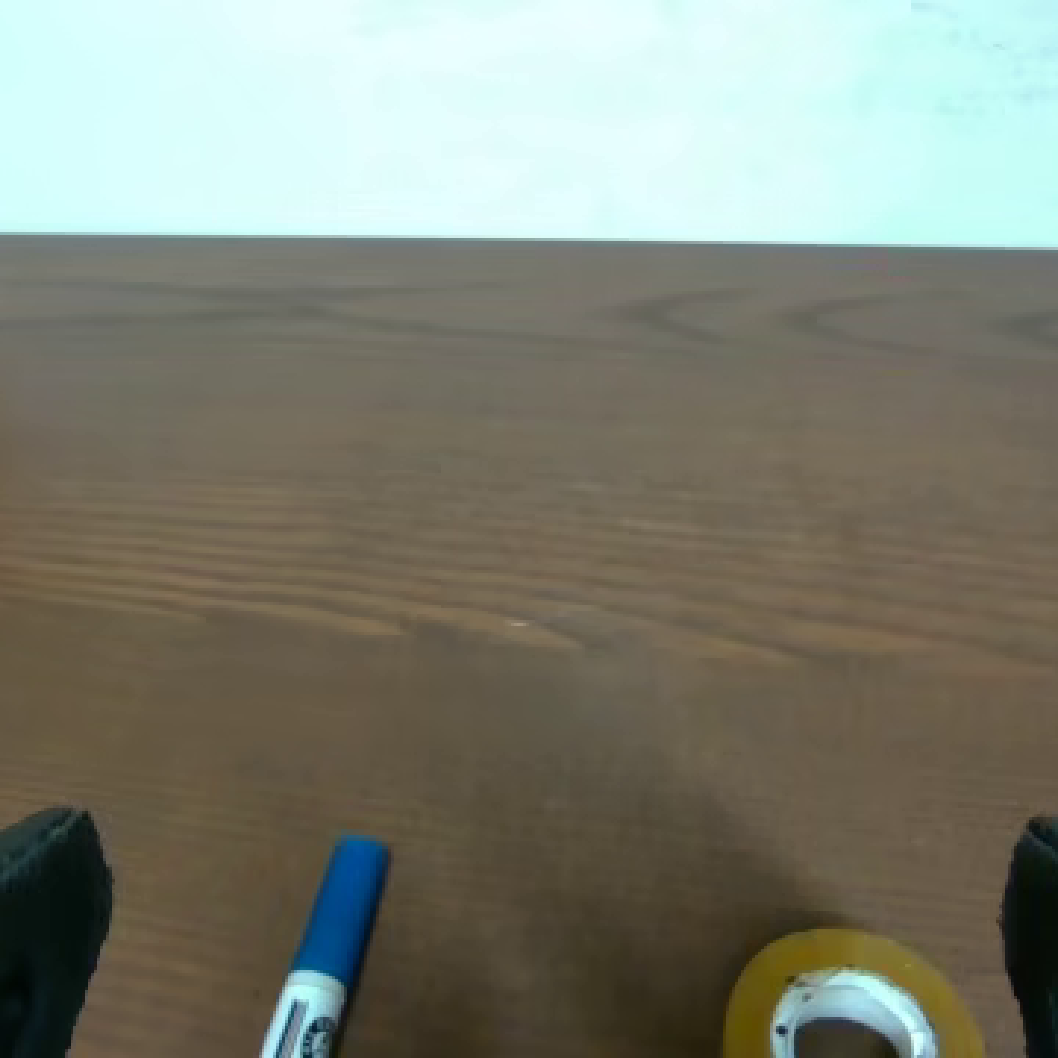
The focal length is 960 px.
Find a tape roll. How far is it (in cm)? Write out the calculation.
Position in the image: (844, 974)
Edge pixels: (733, 993), (956, 993)
Size in pixels = 956 - 733 = 223 px
True size ≈ 5.0 cm
Depth = focal length * true size / size in pixels = 960 * 5.0 / 223 = 21.5 cm
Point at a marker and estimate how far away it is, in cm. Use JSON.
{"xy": [330, 956], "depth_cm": 23.2}
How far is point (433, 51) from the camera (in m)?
0.53
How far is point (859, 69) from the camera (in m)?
0.50
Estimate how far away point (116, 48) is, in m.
0.56
